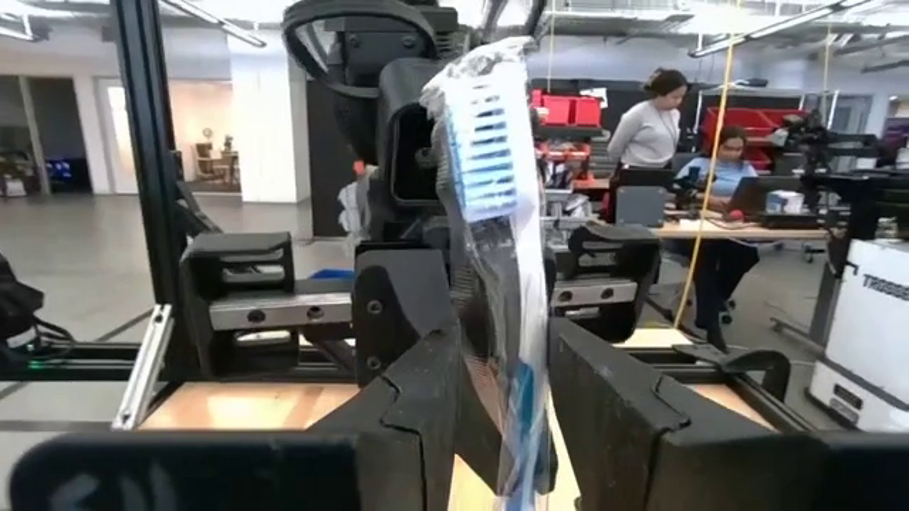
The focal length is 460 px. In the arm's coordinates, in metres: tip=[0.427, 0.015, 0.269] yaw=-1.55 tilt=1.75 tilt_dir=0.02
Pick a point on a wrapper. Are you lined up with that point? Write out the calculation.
Wrapper: pixel (500, 256)
Where the gripper would land, going straight down: (500, 334)
Offset right in the picture ≈ 0.000 m
Offset up in the picture ≈ -0.003 m
Picture right, in the arm's axes = (cos(yaw), sin(yaw)) = (cos(-1.55), sin(-1.55)) = (0.021, -1.000)
Picture up, in the arm's axes = (-sin(yaw), cos(yaw)) = (1.000, 0.021)
Move = offset right × picture right + offset up × picture up = 0.000 × (0.021, -1.000) + (-0.003) × (1.000, 0.021) = (-0.003, 0.000) m
New position = tip + move = (0.427, 0.015) + (-0.003, 0.000) = (0.424, 0.015) m
Length of the move = √((-0.003)² + 0.000²) = 0.003 m
Lined up (within 0.02 m)? 0.003 < 0.02, so yes
